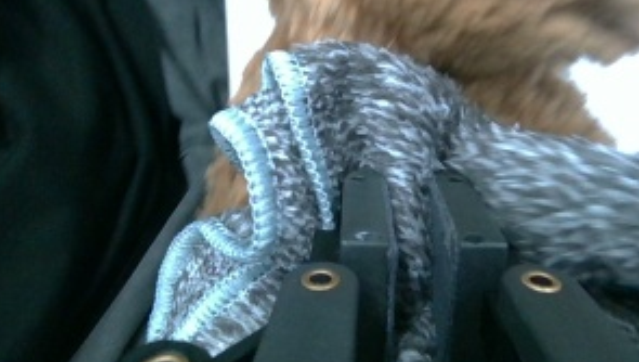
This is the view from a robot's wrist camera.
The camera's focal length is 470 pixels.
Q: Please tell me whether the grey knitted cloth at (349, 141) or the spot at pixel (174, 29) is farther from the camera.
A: spot at pixel (174, 29)
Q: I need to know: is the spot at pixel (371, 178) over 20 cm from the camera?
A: no
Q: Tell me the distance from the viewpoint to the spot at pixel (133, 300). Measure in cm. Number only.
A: 31
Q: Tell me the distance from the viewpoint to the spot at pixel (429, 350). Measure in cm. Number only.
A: 8
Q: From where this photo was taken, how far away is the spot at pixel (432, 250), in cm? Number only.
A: 9
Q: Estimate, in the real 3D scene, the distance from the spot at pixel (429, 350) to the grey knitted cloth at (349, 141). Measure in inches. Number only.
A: 2
